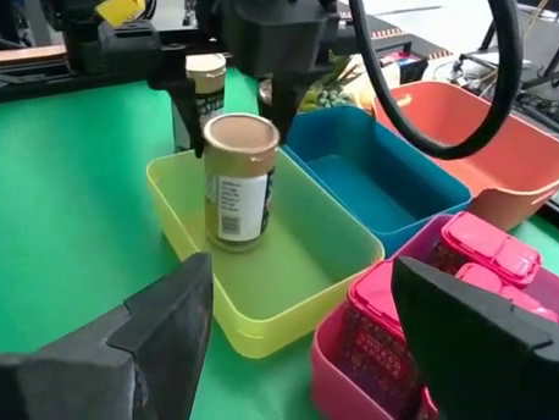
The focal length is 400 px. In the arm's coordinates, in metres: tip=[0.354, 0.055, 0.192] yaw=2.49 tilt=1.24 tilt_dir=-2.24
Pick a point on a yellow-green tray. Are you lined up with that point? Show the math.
Yellow-green tray: at (299, 267)
Going straight down, the gripper lands: below the picture
Gap right in the picture ≈ 0.026 m
Gap up in the picture ≈ 0.164 m
Picture right, in the arm's axes = (cos(yaw), sin(yaw)) = (cos(2.49), sin(2.49)) = (-0.795, 0.606)
Picture up, in the arm's axes = (-sin(yaw), cos(yaw)) = (-0.606, -0.795)
Move = gap right × picture right + gap up × picture up = 0.026 × (-0.795, 0.606) + 0.164 × (-0.606, -0.795) = (-0.120, -0.115) m
Target = tip + move = (0.354, 0.055) + (-0.120, -0.115) = (0.234, -0.060) m
Distance to move = √((-0.120)² + (-0.115)²) = 0.166 m
Lined up (within 0.02 m)? 0.166 ≥ 0.02, so no
